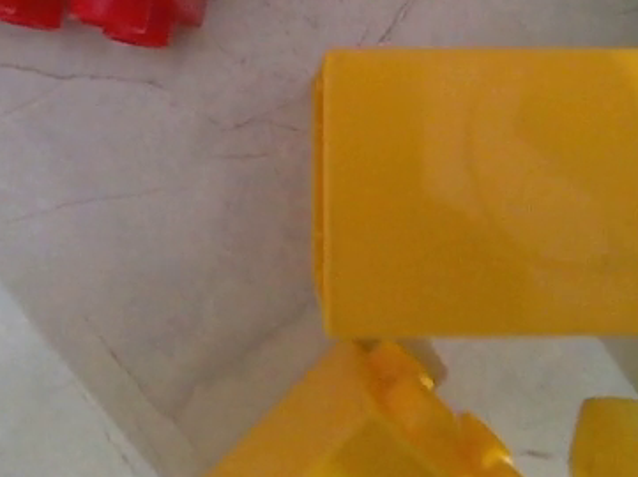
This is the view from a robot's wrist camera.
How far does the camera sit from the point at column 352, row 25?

Estimated at 10.3 cm.

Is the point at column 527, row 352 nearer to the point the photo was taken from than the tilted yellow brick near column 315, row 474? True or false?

false

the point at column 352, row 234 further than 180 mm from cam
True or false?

false

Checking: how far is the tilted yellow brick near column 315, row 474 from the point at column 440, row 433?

That's roughly 1.5 cm.

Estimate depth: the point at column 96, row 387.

10.9 cm.

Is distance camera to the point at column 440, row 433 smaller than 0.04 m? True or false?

false

